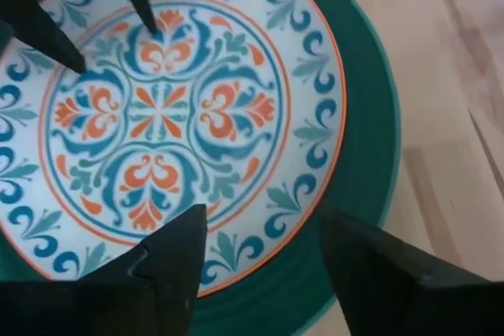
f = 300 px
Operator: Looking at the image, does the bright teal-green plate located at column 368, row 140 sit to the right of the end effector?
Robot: Yes.
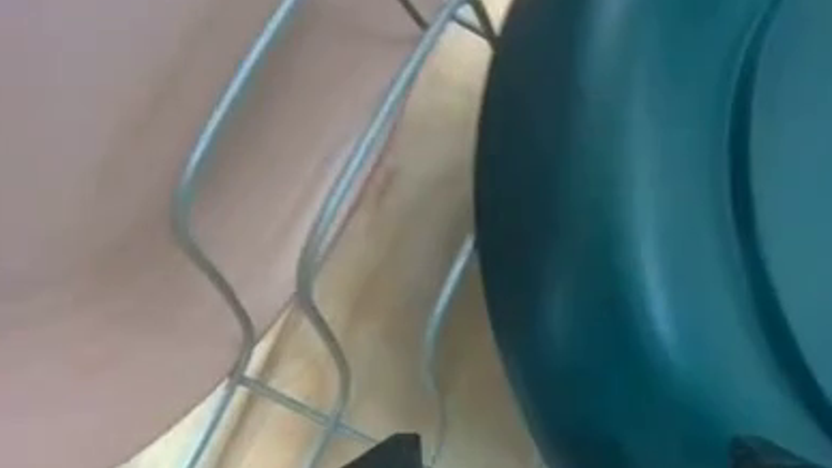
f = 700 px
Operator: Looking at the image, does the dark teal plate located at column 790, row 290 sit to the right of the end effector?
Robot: Yes.
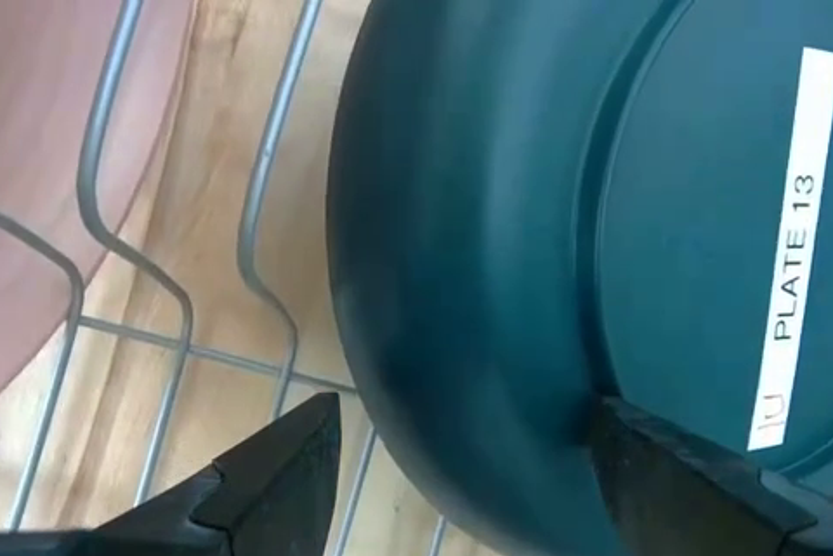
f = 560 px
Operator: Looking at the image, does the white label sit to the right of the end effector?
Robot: Yes.
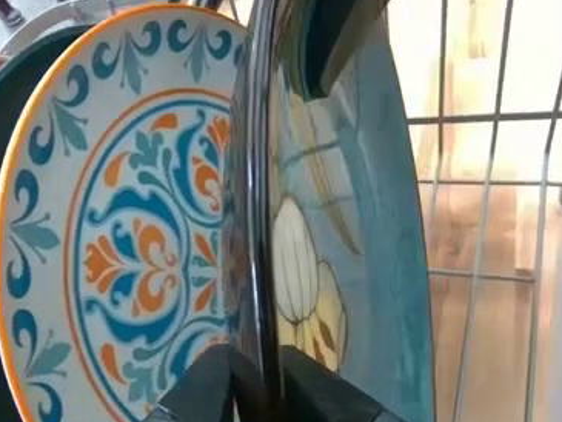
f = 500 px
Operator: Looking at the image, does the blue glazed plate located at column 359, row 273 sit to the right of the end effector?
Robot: Yes.
